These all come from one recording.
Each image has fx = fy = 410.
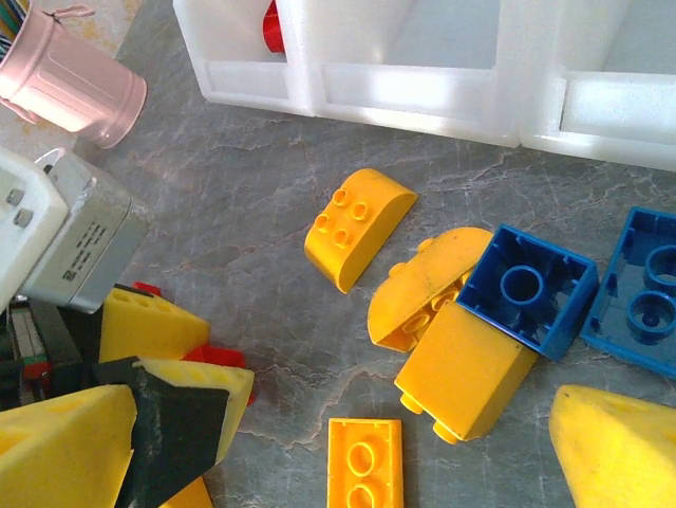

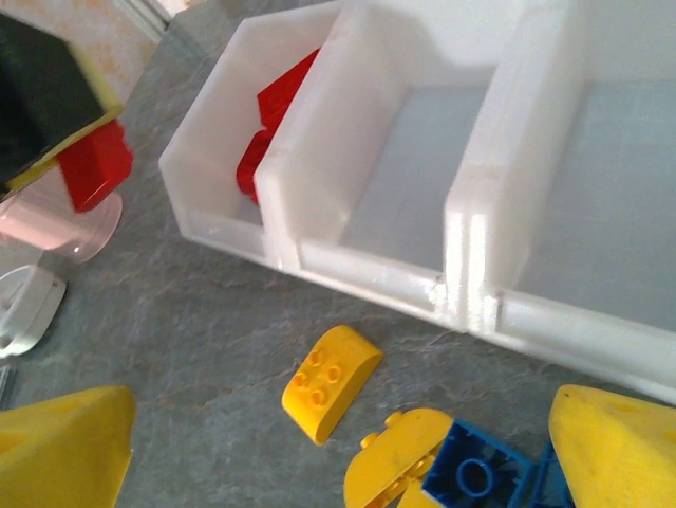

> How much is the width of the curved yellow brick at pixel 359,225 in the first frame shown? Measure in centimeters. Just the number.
3.6
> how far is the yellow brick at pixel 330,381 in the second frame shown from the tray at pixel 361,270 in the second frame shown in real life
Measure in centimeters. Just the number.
6.3
